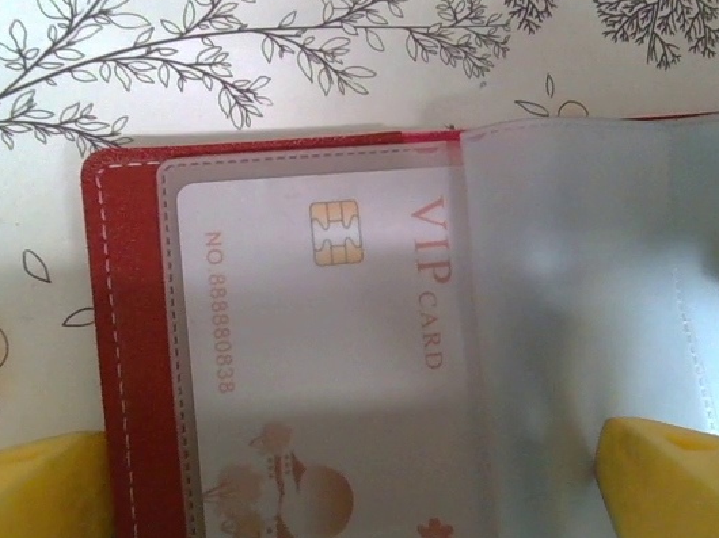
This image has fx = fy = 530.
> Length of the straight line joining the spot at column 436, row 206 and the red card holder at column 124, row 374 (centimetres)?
approximately 6 cm
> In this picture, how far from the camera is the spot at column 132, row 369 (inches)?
approximately 3 in
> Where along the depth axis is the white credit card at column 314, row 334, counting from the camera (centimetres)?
approximately 9 cm
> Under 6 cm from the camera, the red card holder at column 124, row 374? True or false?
false
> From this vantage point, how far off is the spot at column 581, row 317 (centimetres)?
approximately 10 cm
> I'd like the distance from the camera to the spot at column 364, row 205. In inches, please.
approximately 4 in
